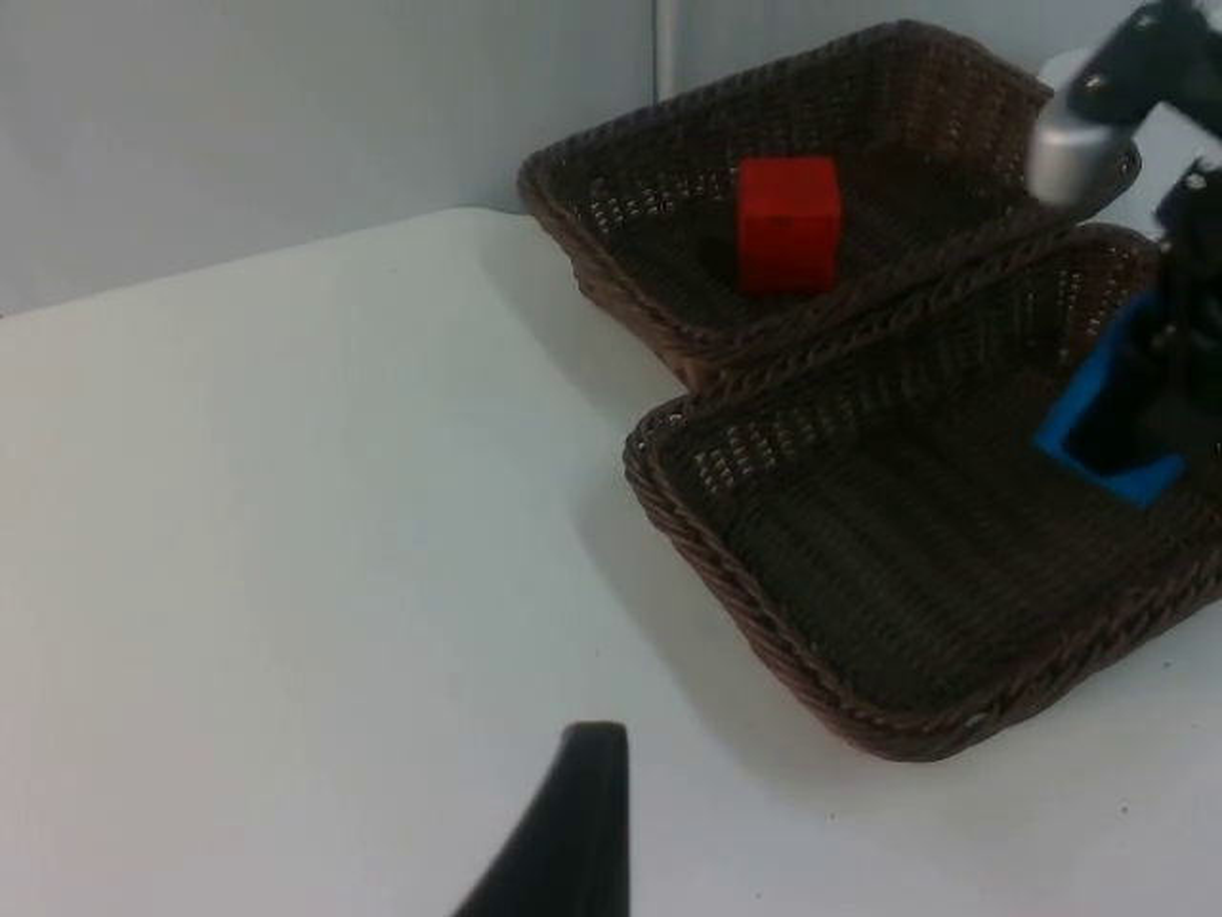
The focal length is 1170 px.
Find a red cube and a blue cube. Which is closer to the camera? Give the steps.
Red cube: pixel (787, 224), depth ≈ 58.9 cm
Blue cube: pixel (1140, 480), depth ≈ 44.7 cm
Depths: 44.7 < 58.9
Closer to the camera: blue cube
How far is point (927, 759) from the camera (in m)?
0.409
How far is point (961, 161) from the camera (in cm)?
68.8
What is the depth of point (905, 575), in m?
0.510
